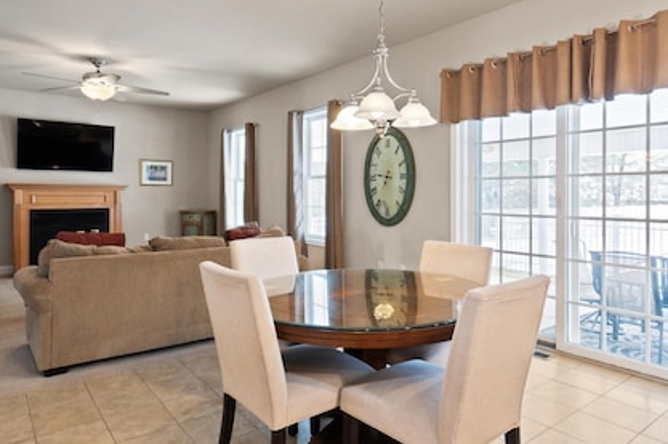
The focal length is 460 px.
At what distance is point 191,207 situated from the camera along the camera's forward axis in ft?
27.3

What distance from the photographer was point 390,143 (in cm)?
461

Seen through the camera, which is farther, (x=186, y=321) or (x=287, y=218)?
(x=287, y=218)

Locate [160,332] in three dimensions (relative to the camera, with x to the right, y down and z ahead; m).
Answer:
(-1.29, 0.81, 3.48)

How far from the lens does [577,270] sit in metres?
3.40

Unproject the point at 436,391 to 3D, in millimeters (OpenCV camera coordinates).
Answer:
(376, 620, 1746)

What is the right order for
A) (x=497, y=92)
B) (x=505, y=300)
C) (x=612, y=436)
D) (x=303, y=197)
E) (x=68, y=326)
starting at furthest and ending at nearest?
1. (x=303, y=197)
2. (x=497, y=92)
3. (x=68, y=326)
4. (x=612, y=436)
5. (x=505, y=300)

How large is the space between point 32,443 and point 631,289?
142 inches

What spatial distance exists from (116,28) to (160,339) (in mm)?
2735

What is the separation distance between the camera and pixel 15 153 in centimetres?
658

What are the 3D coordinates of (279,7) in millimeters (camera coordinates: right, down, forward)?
(-435, -1714, 3584)

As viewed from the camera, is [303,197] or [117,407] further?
[303,197]

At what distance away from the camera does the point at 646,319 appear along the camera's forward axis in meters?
3.08

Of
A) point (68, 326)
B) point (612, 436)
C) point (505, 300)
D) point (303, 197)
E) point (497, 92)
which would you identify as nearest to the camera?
point (505, 300)

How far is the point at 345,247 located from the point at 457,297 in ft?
10.1

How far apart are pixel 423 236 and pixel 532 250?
99cm

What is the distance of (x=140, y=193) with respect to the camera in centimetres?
775

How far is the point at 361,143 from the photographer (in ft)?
16.2

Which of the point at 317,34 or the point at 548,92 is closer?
the point at 548,92

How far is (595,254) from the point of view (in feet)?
10.8

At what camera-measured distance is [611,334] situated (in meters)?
3.26

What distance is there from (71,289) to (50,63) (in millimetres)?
3406

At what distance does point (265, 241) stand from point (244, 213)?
4001 mm
